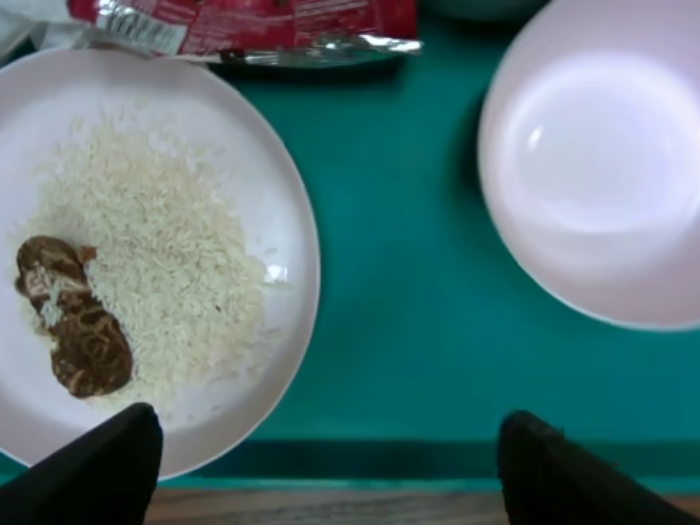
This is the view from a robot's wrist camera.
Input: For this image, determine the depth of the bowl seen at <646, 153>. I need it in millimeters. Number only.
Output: 197
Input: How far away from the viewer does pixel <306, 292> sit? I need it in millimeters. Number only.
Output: 200
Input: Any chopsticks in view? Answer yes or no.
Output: no
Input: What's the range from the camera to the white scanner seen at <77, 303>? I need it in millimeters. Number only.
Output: not visible
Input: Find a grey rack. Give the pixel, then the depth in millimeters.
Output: not visible
